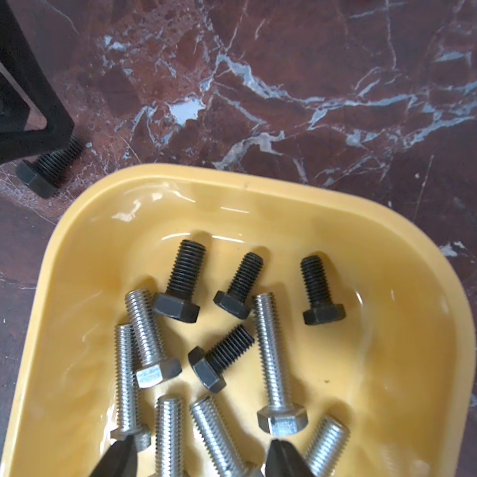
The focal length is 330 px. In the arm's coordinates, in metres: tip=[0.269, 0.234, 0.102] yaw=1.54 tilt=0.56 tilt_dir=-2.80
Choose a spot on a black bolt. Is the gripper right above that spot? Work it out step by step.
Black bolt: at (231, 300)
Spot straight below the gripper: (238, 371)
Error right in the picture ≈ -0.002 m
Error up in the picture ≈ 0.037 m
Picture right, in the arm's axes = (cos(yaw), sin(yaw)) = (cos(1.54), sin(1.54)) = (0.031, 1.000)
Picture up, in the arm's axes = (-sin(yaw), cos(yaw)) = (-1.000, 0.031)
Move = error right × picture right + error up × picture up = -0.002 × (0.031, 1.000) + 0.037 × (-1.000, 0.031) = (-0.037, -0.001) m
Goal = tip + move = (0.269, 0.234) + (-0.037, -0.001) = (0.232, 0.233) m
Distance to move = √((-0.037)² + (-0.001)²) = 0.037 m
Lined up (within 0.02 m)? 0.037 ≥ 0.02, so no
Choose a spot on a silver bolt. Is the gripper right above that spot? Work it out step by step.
Silver bolt: at (159, 369)
Spot straight below the gripper: (238, 371)
Error right in the picture ≈ -0.038 m
Error up in the picture ≈ 0.004 m
Picture right, in the arm's axes = (cos(yaw), sin(yaw)) = (cos(1.54), sin(1.54)) = (0.031, 1.000)
Picture up, in the arm's axes = (-sin(yaw), cos(yaw)) = (-1.000, 0.031)
Move = error right × picture right + error up × picture up = -0.038 × (0.031, 1.000) + 0.004 × (-1.000, 0.031) = (-0.005, -0.038) m
Goal = tip + move = (0.269, 0.234) + (-0.005, -0.038) = (0.264, 0.196) m
Distance to move = √((-0.005)² + (-0.038)²) = 0.038 m
Lined up (within 0.02 m)? 0.038 ≥ 0.02, so no
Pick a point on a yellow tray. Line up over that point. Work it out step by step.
Yellow tray: at (382, 367)
Spot straight below the gripper: (238, 371)
Error right in the picture ≈ 0.070 m
Error up in the picture ≈ 0.009 m
Picture right, in the arm's axes = (cos(yaw), sin(yaw)) = (cos(1.54), sin(1.54)) = (0.031, 1.000)
Picture up, in the arm's axes = (-sin(yaw), cos(yaw)) = (-1.000, 0.031)
Move = error right × picture right + error up × picture up = 0.070 × (0.031, 1.000) + 0.009 × (-1.000, 0.031) = (-0.007, 0.070) m
Goal = tip + move = (0.269, 0.234) + (-0.007, 0.070) = (0.262, 0.304) m
Distance to move = √((-0.007)² + 0.070²) = 0.070 m
Lined up to begin with (within 0.02 m)? 0.070 ≥ 0.02, so no
